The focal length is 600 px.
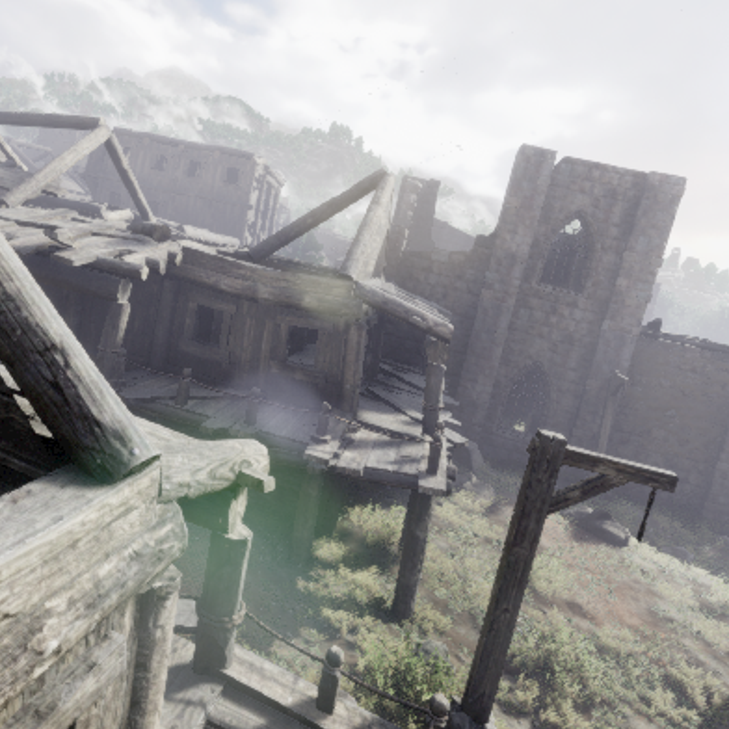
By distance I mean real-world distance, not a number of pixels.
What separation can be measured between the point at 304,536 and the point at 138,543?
29.1ft

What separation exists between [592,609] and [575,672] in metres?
2.50

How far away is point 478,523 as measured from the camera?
655 inches

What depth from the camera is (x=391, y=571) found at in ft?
44.9

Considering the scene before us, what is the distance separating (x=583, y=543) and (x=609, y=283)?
11.0 metres

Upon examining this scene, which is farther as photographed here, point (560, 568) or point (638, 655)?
point (560, 568)

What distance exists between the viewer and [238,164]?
3360cm

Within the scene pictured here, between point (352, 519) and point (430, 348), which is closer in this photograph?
point (430, 348)

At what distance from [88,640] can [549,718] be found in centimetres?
938

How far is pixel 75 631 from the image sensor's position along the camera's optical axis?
301 centimetres

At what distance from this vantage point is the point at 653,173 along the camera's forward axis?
2289cm

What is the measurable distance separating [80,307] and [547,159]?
1772 centimetres

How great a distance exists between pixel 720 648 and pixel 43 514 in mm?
15001

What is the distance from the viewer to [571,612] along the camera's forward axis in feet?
45.6

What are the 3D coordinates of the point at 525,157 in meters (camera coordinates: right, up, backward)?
(6.01, 7.96, -23.13)

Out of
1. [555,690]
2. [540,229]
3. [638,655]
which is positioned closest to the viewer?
[555,690]

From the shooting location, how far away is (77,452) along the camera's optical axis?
3331 millimetres

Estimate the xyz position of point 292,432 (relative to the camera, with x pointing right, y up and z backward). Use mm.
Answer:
(-1527, -1373, -12201)

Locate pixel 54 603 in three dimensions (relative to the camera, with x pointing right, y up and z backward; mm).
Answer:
(-1560, -1193, -2886)

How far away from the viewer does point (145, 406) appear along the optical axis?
1204 centimetres

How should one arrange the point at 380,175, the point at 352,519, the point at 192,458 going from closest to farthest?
the point at 192,458
the point at 352,519
the point at 380,175

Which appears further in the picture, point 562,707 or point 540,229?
point 540,229

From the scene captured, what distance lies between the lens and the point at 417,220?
111 ft
